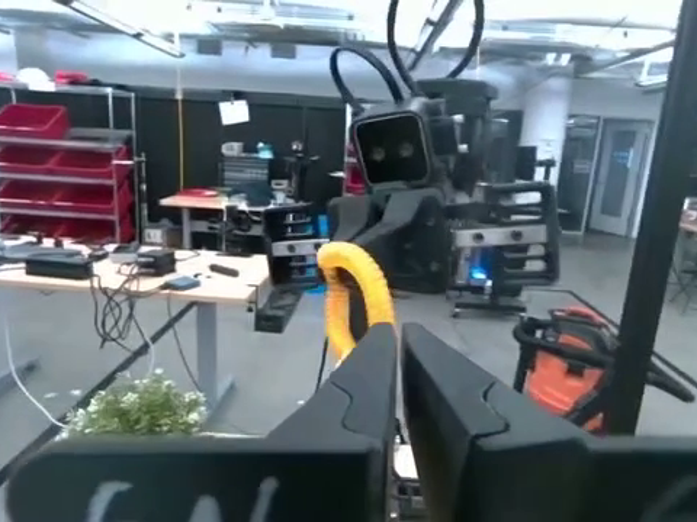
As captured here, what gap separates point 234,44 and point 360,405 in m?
5.71

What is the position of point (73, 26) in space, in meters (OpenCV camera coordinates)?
(-2.912, -2.480, 4.993)

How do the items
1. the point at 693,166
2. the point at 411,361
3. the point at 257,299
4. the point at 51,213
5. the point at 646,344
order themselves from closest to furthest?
the point at 411,361, the point at 693,166, the point at 646,344, the point at 257,299, the point at 51,213

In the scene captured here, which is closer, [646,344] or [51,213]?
[646,344]

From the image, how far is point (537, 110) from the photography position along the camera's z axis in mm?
5050

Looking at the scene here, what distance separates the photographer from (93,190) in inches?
188.51

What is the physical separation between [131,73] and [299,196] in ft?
7.56

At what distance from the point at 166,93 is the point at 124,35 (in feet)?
2.62

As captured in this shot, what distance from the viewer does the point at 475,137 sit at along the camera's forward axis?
0.34 metres

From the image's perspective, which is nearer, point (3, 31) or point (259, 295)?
point (259, 295)

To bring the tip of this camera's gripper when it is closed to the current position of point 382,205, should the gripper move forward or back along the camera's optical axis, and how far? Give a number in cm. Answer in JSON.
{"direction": "forward", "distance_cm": 18.0}

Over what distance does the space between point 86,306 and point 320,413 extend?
4277 mm

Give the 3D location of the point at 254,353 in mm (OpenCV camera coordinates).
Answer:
(-637, 629, 3205)

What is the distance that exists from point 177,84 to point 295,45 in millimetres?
1351

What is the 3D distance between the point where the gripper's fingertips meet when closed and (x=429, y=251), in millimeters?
162

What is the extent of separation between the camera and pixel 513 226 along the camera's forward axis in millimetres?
264

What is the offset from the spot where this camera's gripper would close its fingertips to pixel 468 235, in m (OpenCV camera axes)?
(0.057, -0.035, 0.161)

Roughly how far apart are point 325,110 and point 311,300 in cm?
203.9

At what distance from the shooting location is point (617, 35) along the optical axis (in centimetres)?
467.1

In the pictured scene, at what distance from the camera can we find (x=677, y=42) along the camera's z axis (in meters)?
0.54

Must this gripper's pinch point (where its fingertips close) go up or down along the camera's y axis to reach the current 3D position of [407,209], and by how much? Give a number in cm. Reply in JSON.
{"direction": "up", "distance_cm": 4.9}

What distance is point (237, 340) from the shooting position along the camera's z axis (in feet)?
11.14

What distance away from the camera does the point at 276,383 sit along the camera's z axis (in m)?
2.83

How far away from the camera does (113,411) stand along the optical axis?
577 mm

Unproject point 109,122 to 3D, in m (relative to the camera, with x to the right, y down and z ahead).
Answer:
(-2.454, -1.423, 4.851)

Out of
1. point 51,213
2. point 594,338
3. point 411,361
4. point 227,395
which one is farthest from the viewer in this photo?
point 51,213

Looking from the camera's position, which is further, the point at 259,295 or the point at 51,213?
the point at 51,213
